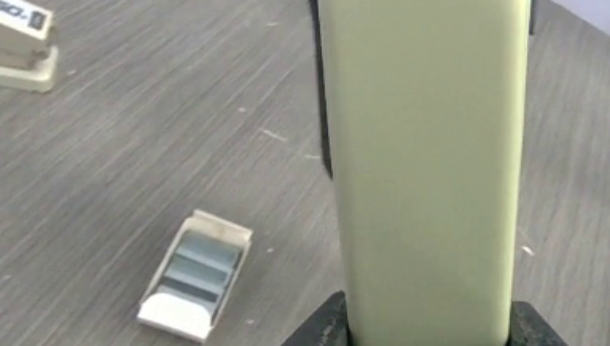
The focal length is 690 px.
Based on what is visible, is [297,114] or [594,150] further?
[594,150]

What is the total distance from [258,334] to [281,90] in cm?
18.0

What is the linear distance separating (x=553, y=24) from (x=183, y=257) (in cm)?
46.0

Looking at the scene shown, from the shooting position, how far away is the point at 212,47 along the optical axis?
1.507 feet

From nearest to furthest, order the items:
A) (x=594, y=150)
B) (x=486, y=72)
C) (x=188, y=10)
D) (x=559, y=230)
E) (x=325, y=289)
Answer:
(x=486, y=72) → (x=325, y=289) → (x=559, y=230) → (x=188, y=10) → (x=594, y=150)

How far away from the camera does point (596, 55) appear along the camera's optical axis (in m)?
0.625

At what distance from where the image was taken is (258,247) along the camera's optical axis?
1.182ft

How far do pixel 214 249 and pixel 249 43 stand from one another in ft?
0.600

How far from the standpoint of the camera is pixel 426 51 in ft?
0.294

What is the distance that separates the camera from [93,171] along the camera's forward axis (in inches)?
14.38

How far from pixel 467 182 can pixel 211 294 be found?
23.6cm

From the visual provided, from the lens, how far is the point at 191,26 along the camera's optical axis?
469mm

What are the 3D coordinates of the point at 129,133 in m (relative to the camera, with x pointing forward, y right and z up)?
(0.390, -0.089, 0.020)

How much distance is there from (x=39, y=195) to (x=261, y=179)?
4.29 inches

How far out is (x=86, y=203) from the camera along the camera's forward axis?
35.1cm

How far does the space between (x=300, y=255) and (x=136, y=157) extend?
0.098 meters

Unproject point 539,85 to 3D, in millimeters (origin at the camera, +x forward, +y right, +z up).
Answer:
(552, 193, 73)

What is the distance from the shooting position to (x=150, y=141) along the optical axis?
0.390 meters

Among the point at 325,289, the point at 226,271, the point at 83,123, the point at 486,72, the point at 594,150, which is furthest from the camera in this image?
the point at 594,150

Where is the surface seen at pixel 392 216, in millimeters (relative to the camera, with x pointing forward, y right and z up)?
(102, 13, -6)

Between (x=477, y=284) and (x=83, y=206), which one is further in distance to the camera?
(x=83, y=206)

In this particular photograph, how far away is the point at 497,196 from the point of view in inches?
3.84

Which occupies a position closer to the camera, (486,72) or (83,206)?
(486,72)
